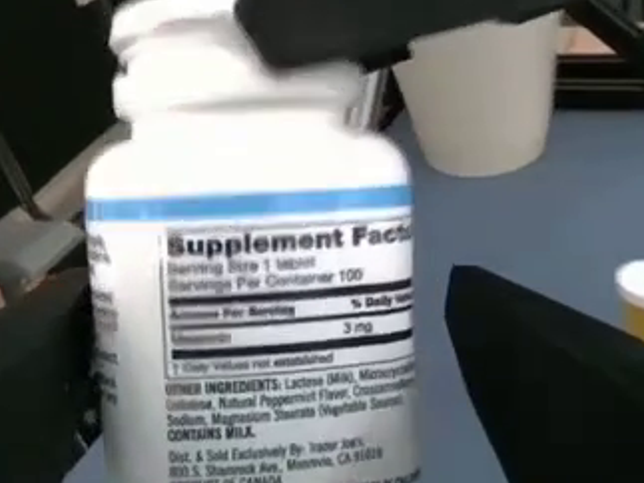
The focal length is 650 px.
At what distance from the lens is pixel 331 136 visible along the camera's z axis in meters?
0.093

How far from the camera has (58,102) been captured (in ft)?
8.029

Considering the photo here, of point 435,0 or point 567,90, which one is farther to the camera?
point 567,90

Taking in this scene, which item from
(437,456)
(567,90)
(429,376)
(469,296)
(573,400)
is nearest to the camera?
(573,400)

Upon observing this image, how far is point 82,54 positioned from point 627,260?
2498 mm

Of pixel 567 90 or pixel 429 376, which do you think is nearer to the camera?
pixel 429 376

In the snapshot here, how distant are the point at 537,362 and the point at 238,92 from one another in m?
0.053

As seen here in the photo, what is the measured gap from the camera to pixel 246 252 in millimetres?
88

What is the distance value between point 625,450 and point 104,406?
0.065m

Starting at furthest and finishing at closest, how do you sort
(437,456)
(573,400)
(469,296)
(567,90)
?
(567,90)
(437,456)
(469,296)
(573,400)

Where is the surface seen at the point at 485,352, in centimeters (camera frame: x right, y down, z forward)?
(2.3, 1.6, 10.1)

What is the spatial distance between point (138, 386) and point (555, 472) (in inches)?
2.13

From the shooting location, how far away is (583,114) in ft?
1.890

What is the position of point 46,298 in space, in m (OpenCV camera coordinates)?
(-0.039, 0.008, 0.089)

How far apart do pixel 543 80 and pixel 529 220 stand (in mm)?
104

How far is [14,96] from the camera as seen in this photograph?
2299mm

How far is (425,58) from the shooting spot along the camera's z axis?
0.466m

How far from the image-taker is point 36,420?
78 mm

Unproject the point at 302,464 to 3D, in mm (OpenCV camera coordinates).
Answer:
(-3, 30, 90)

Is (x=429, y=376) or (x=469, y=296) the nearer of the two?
(x=469, y=296)

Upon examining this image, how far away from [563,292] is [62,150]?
7.970ft

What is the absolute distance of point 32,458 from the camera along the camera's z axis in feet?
0.253

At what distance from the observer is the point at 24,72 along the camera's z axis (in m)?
2.313
